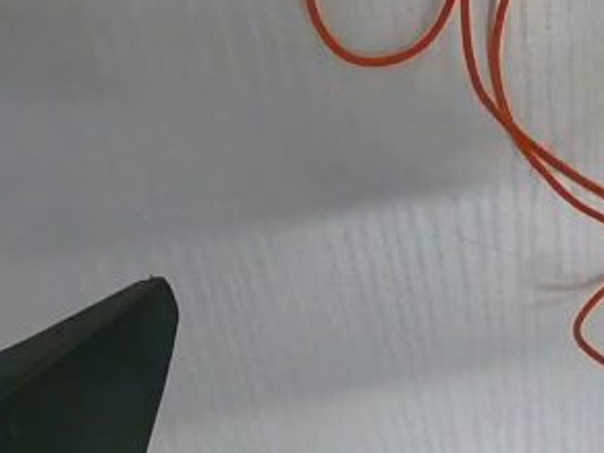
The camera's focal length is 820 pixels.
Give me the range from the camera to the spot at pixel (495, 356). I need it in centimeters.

approx. 20.4 cm

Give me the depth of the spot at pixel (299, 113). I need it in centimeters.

approx. 18.1 cm

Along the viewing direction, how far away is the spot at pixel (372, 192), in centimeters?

approx. 18.8 cm

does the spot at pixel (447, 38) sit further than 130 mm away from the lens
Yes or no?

yes

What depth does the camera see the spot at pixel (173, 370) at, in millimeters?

approx. 203 mm

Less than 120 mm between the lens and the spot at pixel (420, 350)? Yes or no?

no

